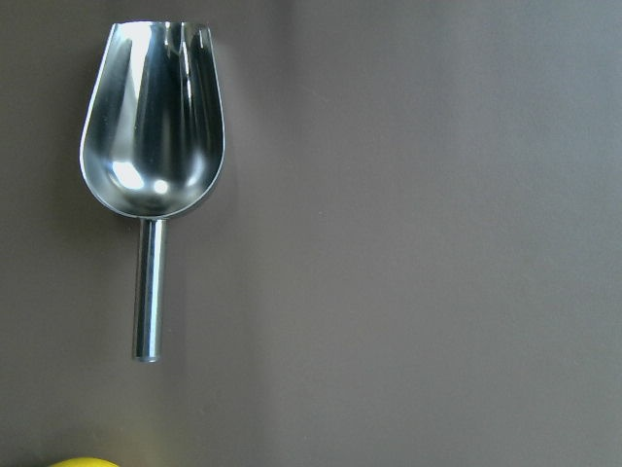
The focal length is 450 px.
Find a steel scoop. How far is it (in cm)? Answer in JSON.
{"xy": [152, 146], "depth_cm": 30.9}
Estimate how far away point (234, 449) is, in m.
0.357
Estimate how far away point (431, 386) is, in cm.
34.9
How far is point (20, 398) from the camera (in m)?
0.357
